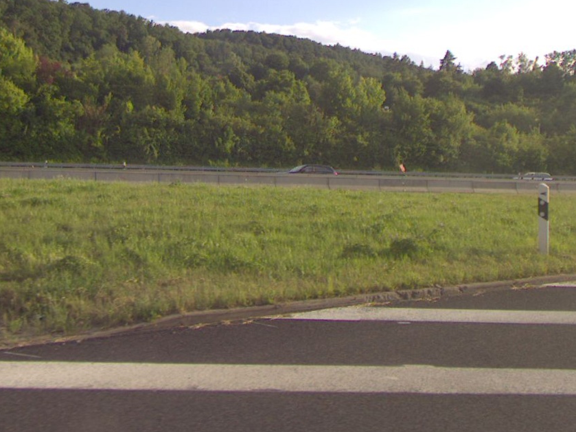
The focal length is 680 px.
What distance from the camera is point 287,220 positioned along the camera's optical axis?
11.0m

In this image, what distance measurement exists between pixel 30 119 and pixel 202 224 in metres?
59.1

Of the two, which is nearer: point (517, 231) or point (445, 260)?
point (445, 260)

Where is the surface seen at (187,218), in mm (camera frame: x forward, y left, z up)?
(10040, 1517, -45)

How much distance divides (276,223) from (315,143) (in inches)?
2697

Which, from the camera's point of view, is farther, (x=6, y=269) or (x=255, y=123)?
(x=255, y=123)

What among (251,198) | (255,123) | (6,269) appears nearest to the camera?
(6,269)

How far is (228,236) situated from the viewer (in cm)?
879

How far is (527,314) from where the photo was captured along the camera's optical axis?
6864 mm

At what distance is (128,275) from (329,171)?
3503 cm

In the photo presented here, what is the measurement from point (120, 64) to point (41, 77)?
403 inches

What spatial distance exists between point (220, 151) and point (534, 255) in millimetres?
64464

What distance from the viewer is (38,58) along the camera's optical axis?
226ft

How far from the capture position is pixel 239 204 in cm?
1262

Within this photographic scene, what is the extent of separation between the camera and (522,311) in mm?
6981

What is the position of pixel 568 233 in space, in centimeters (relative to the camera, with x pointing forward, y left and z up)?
(1192, -445, -23)

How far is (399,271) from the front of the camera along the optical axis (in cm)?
787

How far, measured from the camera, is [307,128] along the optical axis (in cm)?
7836

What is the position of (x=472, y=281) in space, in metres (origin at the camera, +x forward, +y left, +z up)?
(8.32, -2.07, -0.70)

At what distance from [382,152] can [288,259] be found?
75.8m

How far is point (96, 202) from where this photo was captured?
1096cm

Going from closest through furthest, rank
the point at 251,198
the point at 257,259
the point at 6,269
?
1. the point at 6,269
2. the point at 257,259
3. the point at 251,198

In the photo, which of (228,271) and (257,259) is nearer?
(228,271)
